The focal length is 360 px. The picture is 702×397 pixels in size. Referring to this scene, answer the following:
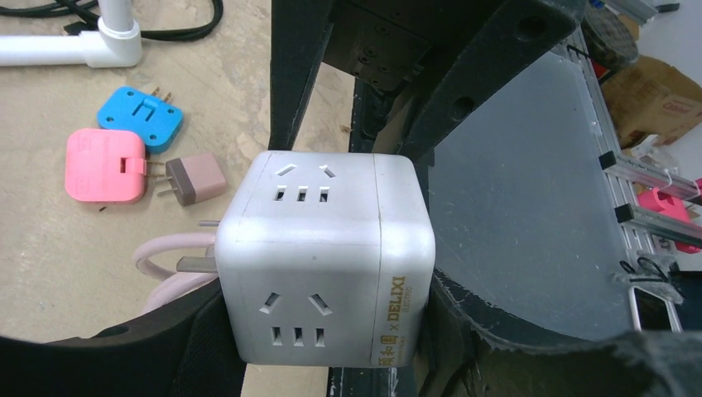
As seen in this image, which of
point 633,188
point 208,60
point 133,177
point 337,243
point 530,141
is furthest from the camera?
point 633,188

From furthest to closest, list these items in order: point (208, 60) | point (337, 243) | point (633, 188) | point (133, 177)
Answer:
point (633, 188) → point (208, 60) → point (133, 177) → point (337, 243)

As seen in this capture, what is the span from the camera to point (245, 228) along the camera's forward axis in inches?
3.51

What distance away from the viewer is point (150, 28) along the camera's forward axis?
40.8 centimetres

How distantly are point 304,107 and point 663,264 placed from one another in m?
0.664

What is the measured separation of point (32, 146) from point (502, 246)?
53.0 centimetres

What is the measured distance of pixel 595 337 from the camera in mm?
488

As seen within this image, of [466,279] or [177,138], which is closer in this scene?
[177,138]

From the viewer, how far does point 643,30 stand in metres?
2.600

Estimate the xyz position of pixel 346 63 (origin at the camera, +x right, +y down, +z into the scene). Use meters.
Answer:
(-0.005, -0.066, 0.168)

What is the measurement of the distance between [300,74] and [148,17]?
0.409 meters

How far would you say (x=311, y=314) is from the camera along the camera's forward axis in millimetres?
97

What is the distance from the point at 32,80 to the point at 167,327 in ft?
1.305

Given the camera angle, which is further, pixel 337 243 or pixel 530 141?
pixel 530 141

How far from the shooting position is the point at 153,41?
0.402 meters

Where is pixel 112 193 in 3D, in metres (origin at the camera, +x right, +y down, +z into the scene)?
(-0.211, -0.007, 0.304)

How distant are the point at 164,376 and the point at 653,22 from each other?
11.689 ft

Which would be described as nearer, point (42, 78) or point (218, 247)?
point (218, 247)

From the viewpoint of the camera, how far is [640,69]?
1.973m

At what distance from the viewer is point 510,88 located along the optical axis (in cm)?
65.9

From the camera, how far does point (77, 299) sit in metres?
0.280

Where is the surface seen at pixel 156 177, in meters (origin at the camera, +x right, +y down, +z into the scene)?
(-0.195, -0.023, 0.343)

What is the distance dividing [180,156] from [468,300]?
0.348m
